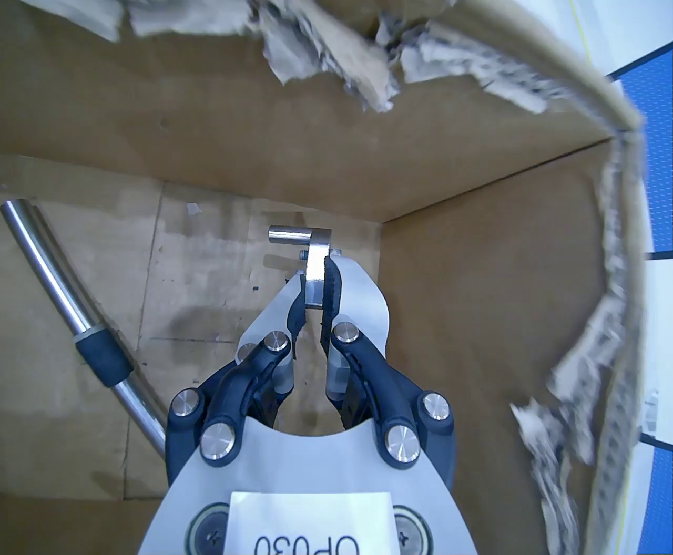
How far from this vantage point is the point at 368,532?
4.5 cm

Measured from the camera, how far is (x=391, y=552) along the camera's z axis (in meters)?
0.04

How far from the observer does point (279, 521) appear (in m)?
0.05

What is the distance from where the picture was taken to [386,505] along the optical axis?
48 mm

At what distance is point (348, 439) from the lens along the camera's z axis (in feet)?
0.20

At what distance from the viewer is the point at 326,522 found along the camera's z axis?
0.151 ft

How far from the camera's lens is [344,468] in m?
0.05

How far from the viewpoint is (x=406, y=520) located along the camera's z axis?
0.159 ft
